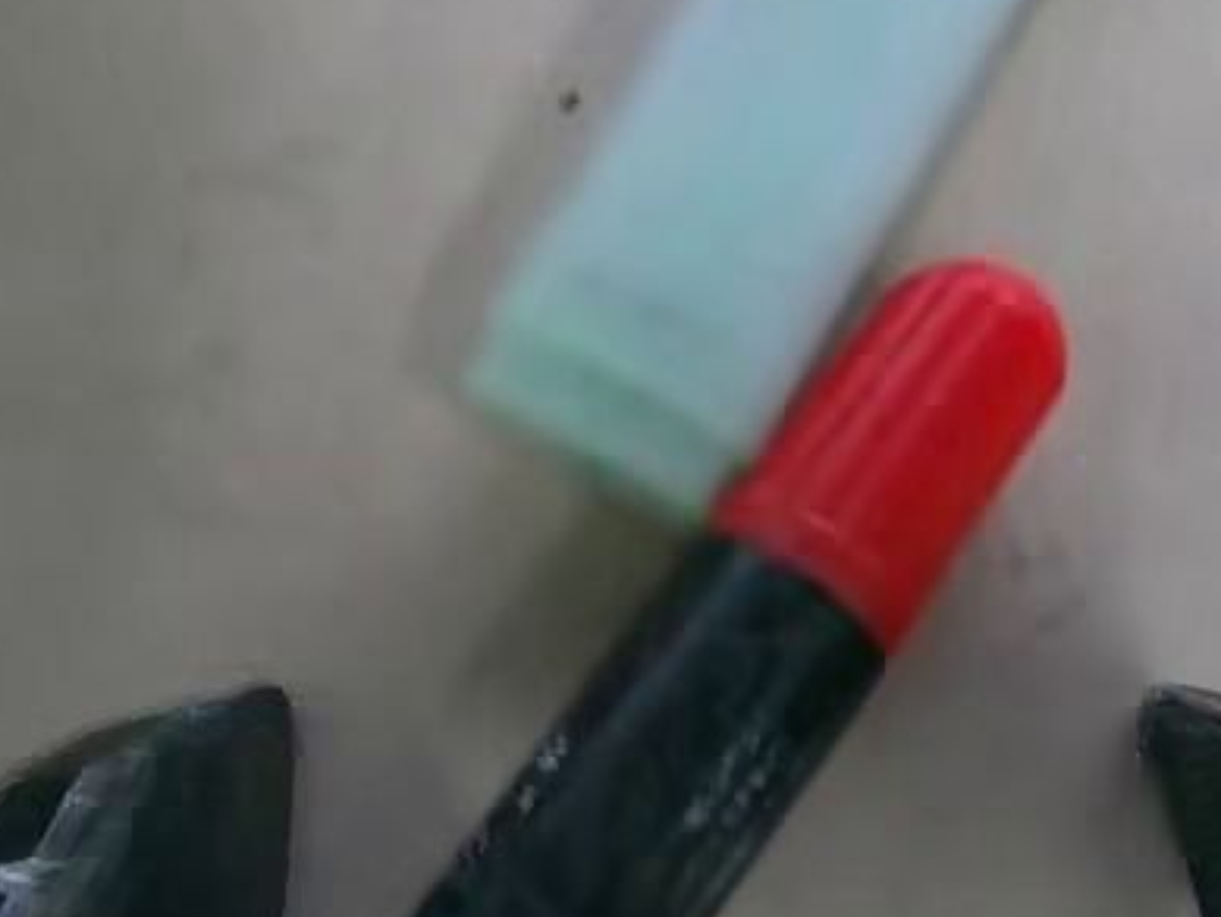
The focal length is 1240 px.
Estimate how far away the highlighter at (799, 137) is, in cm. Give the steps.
Physical size ≈ 2.4 cm
Edges: (653, 48), (902, 200)
Size in the image = sqrt((902 - 653)^2 + (200 - 48)^2) = 292 px
Distance from the camera = focal length * physical size / size in the image = 1240 * 2.4 / 292 = 10.2 cm
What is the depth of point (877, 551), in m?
0.09
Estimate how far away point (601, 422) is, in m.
0.10
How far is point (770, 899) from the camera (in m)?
0.10
